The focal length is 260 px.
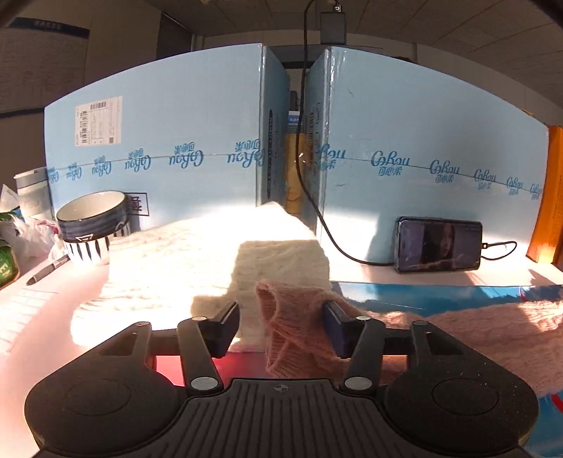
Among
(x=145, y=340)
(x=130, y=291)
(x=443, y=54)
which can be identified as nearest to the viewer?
(x=145, y=340)

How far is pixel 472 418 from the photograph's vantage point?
0.123 ft

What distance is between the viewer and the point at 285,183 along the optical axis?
0.460m

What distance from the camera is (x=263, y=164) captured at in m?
0.299

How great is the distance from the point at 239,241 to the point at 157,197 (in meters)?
0.172

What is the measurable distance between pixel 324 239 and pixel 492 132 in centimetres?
30.8

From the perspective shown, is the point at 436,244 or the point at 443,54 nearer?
the point at 436,244

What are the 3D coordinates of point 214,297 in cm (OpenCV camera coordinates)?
(-5.1, 4.1, 19.0)

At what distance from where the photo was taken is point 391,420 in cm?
4.5

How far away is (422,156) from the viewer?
0.934 ft

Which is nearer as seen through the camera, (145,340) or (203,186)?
(145,340)

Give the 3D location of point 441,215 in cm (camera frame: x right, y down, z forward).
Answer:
(22.0, -3.7, 31.5)

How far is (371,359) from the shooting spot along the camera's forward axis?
71mm

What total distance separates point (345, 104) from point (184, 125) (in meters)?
0.195

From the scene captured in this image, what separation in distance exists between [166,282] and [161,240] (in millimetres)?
72

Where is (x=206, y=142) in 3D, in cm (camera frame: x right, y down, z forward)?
(-9.3, -12.1, 29.3)

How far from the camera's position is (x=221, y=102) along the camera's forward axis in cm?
26.9

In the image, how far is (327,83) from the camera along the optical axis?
0.252 meters

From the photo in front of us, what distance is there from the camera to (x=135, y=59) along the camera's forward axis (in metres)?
2.033

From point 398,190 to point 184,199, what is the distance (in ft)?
0.906

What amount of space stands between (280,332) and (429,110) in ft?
1.019

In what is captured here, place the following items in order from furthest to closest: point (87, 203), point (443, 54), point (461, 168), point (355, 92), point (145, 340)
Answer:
point (443, 54)
point (87, 203)
point (461, 168)
point (355, 92)
point (145, 340)

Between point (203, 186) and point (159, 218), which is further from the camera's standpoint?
point (159, 218)
